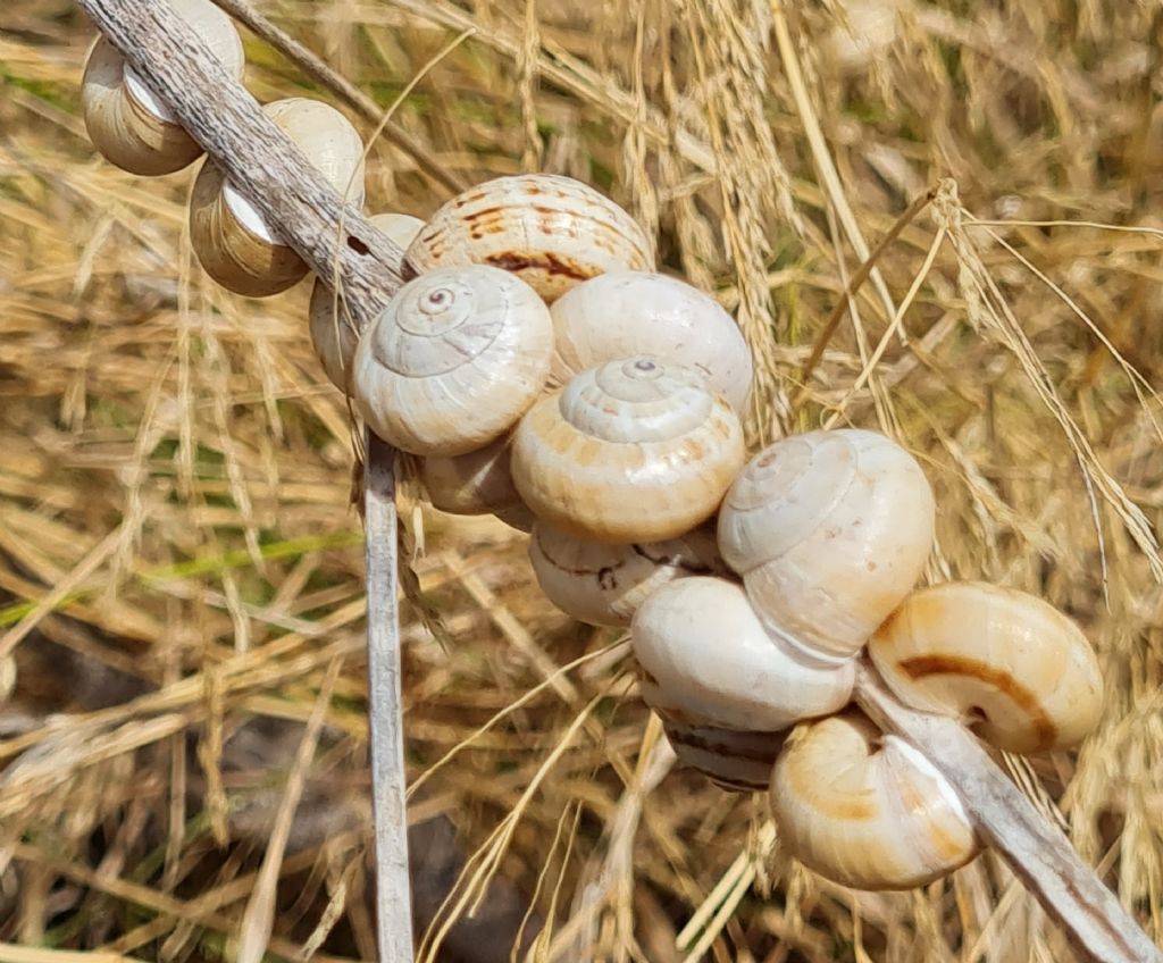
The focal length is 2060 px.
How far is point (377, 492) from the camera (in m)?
0.132
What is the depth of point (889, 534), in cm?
11.6
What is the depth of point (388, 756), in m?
0.125
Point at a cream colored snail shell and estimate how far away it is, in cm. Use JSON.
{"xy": [533, 233], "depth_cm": 13.0}
